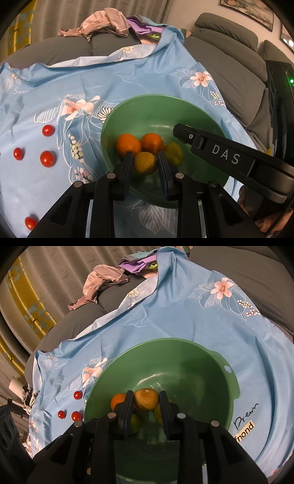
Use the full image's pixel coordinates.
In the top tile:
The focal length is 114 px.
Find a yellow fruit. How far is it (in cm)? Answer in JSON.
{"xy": [145, 162], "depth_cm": 11.3}
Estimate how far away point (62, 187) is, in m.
0.129
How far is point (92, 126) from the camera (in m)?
0.221
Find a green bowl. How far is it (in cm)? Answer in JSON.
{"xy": [139, 110], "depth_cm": 21.9}
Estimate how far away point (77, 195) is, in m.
0.054
